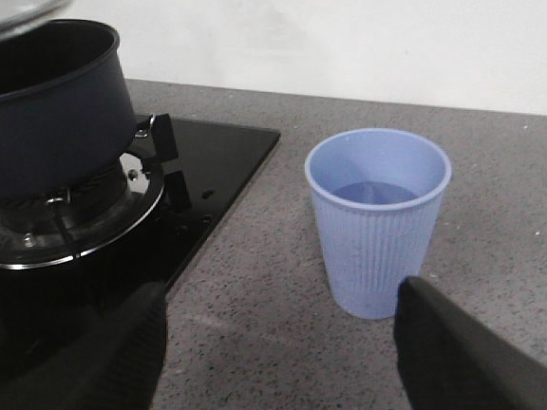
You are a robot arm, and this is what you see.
Who's farther from the camera here, pixel <285, 200> or pixel <537, 111>?
Answer:
Pixel <537, 111>
Who's farther from the camera here, pixel <286, 315> or pixel <187, 115>?
Answer:
Pixel <187, 115>
Who's farther from the camera here, pixel <88, 28> or pixel <459, 363>?
Answer:
Pixel <88, 28>
Can you tell how far pixel <355, 375> is from the camera, in m? Round it.
Answer:
0.28 m
